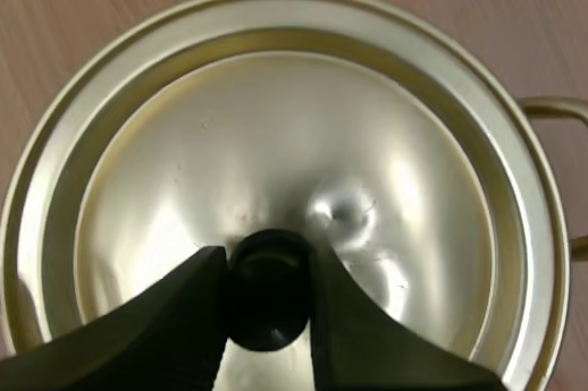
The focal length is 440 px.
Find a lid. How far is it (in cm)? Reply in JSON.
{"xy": [309, 111], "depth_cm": 15.3}
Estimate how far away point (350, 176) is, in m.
0.153
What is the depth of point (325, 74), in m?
0.153
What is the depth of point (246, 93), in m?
0.153
